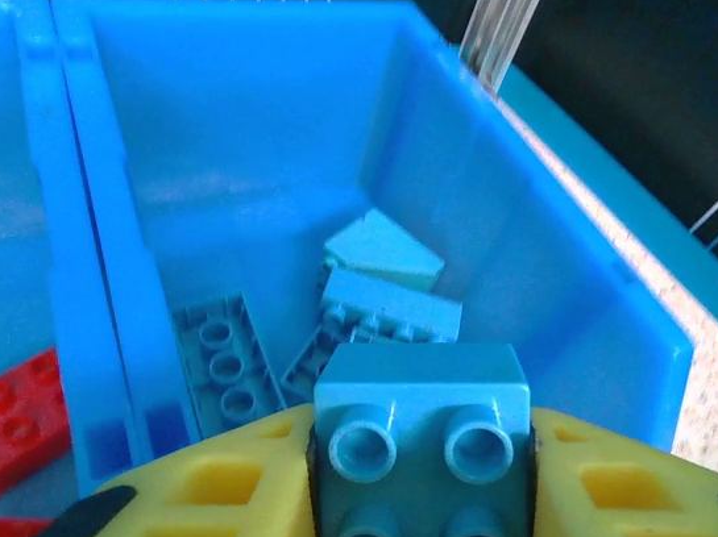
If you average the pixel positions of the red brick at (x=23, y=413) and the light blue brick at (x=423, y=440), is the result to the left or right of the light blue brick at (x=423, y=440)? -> Left.
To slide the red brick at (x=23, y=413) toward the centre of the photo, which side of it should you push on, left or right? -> Left.
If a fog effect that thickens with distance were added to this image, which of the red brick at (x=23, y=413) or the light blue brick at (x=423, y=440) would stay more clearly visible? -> The light blue brick.
